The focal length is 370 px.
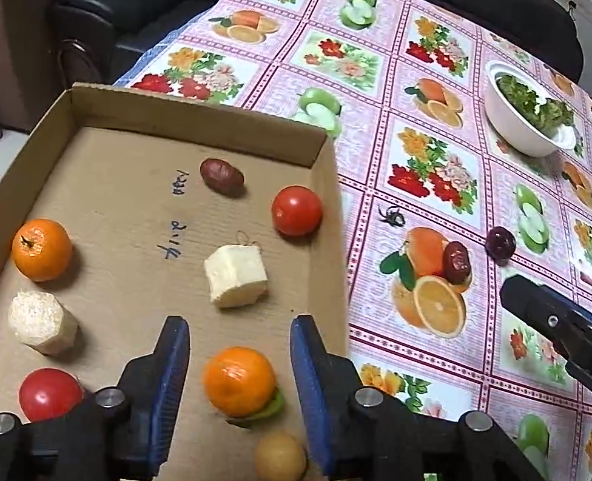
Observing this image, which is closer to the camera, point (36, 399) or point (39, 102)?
point (36, 399)

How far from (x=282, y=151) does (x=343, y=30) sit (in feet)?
0.86

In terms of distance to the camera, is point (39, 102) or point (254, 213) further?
point (39, 102)

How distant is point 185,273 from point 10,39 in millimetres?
1212

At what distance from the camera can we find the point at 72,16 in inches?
35.43

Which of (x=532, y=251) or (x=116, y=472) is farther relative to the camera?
(x=532, y=251)

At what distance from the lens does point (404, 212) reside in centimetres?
29.3

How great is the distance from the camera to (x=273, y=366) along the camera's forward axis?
0.645 feet

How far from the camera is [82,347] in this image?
0.17 meters

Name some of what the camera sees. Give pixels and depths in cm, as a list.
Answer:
- mandarin [239, 376]: 15.9 cm
- cardboard tray [327, 172]: 25.4 cm

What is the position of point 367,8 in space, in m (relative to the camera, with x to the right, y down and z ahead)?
(0.110, -0.313, 0.437)

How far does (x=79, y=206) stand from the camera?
8.43 inches

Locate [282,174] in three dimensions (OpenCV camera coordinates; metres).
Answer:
(-0.010, -0.049, 0.276)

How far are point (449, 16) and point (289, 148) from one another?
1.350 ft

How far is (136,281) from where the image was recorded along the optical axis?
199mm

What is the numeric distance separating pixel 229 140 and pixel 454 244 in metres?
0.19

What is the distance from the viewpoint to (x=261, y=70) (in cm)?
34.9

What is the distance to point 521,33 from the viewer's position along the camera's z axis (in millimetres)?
1144
